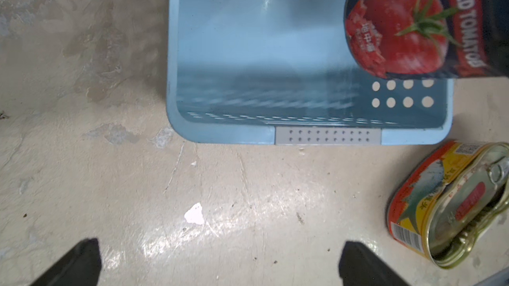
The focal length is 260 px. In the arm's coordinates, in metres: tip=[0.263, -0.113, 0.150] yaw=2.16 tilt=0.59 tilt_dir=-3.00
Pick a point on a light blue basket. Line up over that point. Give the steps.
Light blue basket: pixel (268, 81)
Where the gripper would land: (182, 178)
Offset right in the image ≈ 0.076 m
Offset up in the image ≈ 0.080 m
Image right, in the arm's axes = (cos(yaw), sin(yaw)) = (cos(2.16), sin(2.16)) = (-0.556, 0.831)
Image up, in the arm's axes = (-sin(yaw), cos(yaw)) = (-0.831, -0.556)
Move = offset right × image right + offset up × image up = 0.076 × (-0.556, 0.831) + 0.080 × (-0.831, -0.556) = (-0.109, 0.019) m
New position = tip + move = (0.263, -0.113) + (-0.109, 0.019) = (0.154, -0.094) m
Length of the move = √((-0.109)² + 0.019²) = 0.111 m
Lined up before moving (within 0.02 m)? 0.111 ≥ 0.02, so no
